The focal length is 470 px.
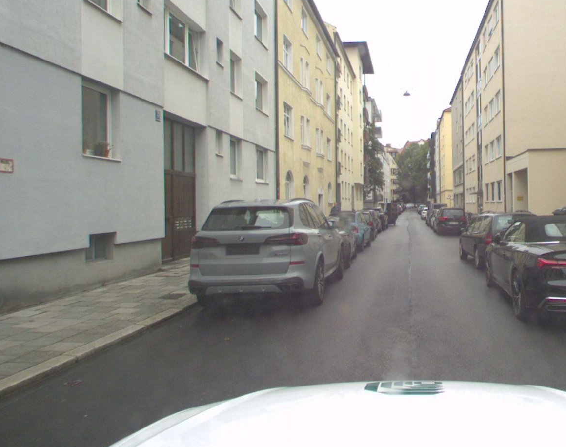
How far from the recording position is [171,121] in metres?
13.5

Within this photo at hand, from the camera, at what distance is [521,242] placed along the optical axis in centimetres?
623

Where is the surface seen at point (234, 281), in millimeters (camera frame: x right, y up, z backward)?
(-613, -819, -7254)

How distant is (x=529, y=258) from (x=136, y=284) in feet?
25.0

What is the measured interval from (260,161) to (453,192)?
143 ft

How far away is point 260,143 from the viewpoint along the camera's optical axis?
1918 centimetres

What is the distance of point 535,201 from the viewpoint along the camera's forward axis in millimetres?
20070

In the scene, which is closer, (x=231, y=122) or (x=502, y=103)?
(x=231, y=122)

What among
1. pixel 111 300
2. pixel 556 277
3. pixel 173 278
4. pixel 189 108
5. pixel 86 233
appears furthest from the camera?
pixel 189 108

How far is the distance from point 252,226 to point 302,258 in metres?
1.25

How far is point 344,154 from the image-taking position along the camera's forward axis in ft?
142

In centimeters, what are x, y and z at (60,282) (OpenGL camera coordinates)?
(-354, -94, -912)

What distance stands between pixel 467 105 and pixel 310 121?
23003 mm

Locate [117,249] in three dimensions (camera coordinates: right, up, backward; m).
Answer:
(-3.13, -0.49, -10.61)

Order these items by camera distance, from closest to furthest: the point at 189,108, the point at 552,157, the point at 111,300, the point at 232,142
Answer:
the point at 111,300 < the point at 189,108 < the point at 232,142 < the point at 552,157

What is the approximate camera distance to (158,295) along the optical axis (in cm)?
910

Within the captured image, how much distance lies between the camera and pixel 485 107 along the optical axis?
31790mm

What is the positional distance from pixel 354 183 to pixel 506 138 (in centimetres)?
2638

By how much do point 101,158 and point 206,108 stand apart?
203 inches

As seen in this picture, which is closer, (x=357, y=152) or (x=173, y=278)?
(x=173, y=278)

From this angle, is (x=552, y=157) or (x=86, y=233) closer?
(x=86, y=233)

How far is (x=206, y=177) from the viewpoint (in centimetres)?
1466

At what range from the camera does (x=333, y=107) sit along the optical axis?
3711cm
